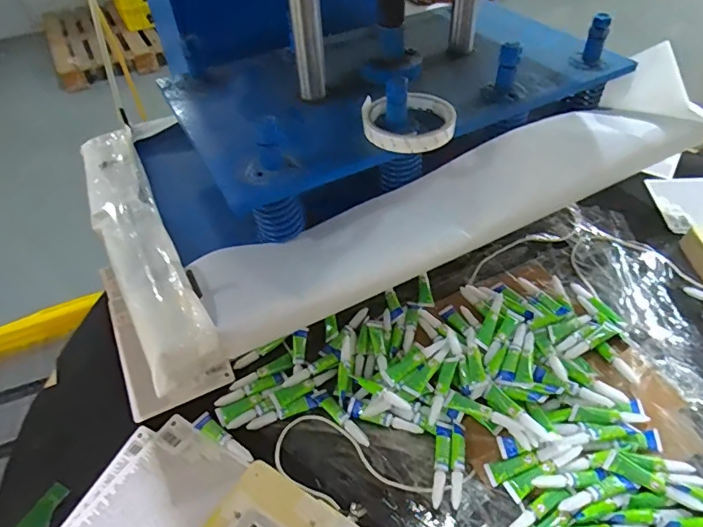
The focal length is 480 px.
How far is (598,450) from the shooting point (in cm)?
46.2

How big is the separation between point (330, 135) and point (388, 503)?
36.9 centimetres

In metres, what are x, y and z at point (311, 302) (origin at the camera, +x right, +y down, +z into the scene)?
(-0.037, 0.036, 0.441)

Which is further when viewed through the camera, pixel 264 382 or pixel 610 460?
pixel 264 382

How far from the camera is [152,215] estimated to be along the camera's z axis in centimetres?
49.5

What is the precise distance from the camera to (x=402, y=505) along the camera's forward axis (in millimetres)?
457

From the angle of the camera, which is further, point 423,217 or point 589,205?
point 589,205

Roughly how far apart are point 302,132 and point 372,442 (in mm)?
329

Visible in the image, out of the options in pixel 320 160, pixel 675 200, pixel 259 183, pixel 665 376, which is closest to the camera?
pixel 259 183

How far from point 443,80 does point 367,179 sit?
0.165 metres

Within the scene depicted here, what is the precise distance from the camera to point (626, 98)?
0.574 meters

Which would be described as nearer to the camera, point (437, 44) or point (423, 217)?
point (423, 217)

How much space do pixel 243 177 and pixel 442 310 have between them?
0.984ft

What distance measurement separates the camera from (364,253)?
0.461 metres

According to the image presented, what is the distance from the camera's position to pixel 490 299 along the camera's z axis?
1.918 ft

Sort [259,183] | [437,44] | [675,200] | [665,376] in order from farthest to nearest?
[675,200]
[437,44]
[665,376]
[259,183]

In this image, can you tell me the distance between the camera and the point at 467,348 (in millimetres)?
537

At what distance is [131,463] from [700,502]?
53.6cm

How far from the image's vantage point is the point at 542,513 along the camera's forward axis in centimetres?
43.3

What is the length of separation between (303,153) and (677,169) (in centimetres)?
64.3

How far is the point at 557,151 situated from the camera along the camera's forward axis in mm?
497

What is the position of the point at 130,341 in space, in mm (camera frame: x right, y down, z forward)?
(-267, 94, 578)

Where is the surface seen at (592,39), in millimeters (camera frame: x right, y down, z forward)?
(267, -249, 532)
